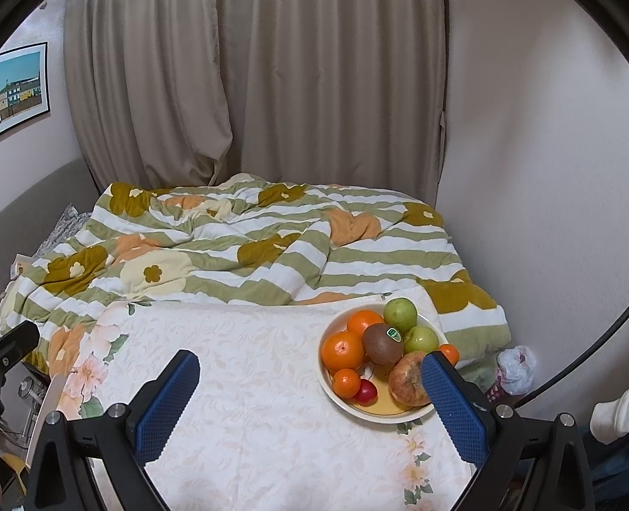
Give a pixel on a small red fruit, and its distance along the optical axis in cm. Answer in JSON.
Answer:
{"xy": [367, 392], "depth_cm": 29.5}

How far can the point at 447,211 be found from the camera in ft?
4.029

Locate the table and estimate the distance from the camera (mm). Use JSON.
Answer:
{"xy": [265, 416], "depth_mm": 294}

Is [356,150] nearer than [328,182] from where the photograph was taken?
Yes

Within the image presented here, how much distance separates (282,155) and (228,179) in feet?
1.109

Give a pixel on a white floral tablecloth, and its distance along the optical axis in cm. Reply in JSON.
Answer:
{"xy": [243, 459], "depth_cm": 24.2}

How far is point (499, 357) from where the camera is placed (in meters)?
0.634

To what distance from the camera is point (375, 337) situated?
1.025 ft

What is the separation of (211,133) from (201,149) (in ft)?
0.336

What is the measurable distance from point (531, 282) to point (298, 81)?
1.324 metres

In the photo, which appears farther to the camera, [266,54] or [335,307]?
[266,54]

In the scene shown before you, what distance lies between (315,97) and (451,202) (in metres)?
0.872

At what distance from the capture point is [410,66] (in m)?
1.038

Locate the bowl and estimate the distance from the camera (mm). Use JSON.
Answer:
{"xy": [338, 403], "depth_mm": 280}

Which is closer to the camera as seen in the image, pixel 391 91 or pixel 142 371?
pixel 142 371

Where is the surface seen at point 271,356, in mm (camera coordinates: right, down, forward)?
(-65, 150, 371)

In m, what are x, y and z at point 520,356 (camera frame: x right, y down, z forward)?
(0.649, 0.296, 0.595)

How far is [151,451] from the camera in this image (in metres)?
0.054

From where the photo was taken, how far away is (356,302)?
0.478 m

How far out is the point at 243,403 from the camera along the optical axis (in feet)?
1.006

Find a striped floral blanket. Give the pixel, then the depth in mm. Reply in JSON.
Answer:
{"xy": [222, 252], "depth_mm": 855}

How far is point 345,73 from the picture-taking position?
109.1cm
